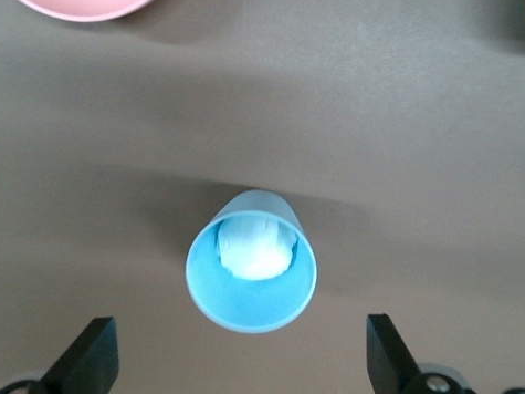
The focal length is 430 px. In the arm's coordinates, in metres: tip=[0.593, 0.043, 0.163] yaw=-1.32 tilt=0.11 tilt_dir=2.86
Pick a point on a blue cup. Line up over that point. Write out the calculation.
Blue cup: at (248, 307)
Going straight down, the gripper lands at: (263, 214)
Error right in the image ≈ -0.009 m
Error up in the image ≈ -0.052 m
Image right, in the arm's axes = (cos(yaw), sin(yaw)) = (cos(-1.32), sin(-1.32)) = (0.248, -0.969)
Image up, in the arm's axes = (-sin(yaw), cos(yaw)) = (0.969, 0.248)
Move = error right × image right + error up × image up = -0.009 × (0.248, -0.969) + (-0.052) × (0.969, 0.248) = (-0.053, -0.004) m
Goal = tip + move = (0.593, 0.043) + (-0.053, -0.004) = (0.540, 0.039) m
Distance to move = √((-0.053)² + (-0.004)²) = 0.053 m
Lined up already (within 0.02 m)? 0.053 ≥ 0.02, so no
